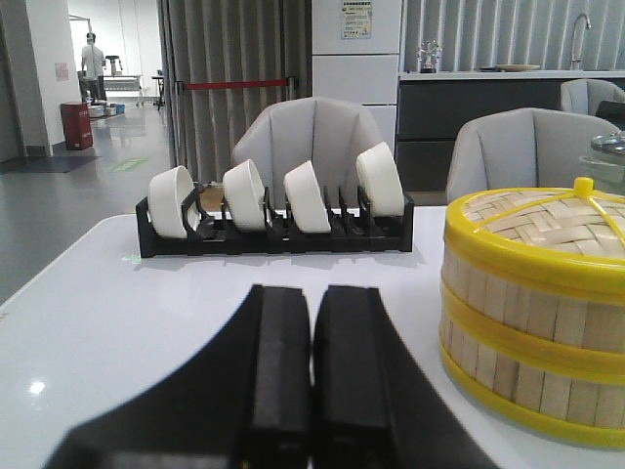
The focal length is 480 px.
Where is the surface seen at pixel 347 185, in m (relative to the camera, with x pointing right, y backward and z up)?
(0.108, -1.527, 0.088)

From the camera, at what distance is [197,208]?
78.6cm

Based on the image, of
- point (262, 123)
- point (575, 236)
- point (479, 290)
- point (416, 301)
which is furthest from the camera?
point (262, 123)

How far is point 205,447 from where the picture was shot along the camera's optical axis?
0.067 m

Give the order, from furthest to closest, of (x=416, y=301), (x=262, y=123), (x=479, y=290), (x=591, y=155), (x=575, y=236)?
(x=262, y=123), (x=591, y=155), (x=416, y=301), (x=479, y=290), (x=575, y=236)

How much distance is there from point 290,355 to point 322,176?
1481mm

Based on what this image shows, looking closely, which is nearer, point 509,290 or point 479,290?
point 509,290

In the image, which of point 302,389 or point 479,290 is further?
point 479,290

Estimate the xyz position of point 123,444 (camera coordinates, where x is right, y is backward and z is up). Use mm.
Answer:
(-26, -66, -31)

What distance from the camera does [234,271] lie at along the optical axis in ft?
2.154

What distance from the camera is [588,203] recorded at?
1.289ft

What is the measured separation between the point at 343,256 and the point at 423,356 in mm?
259

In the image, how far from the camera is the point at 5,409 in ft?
1.285

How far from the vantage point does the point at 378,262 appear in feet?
2.244

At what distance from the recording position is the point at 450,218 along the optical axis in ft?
1.415

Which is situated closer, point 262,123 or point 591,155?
point 591,155

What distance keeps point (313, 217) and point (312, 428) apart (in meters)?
0.617

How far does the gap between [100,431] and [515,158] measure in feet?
3.815

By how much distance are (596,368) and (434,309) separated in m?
0.225

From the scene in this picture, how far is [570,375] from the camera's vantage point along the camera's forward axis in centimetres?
34.3

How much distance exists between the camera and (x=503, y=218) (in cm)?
39.8

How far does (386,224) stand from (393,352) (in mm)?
637

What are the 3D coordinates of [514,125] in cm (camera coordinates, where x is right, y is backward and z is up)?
(46.9, -112.5, 20.4)
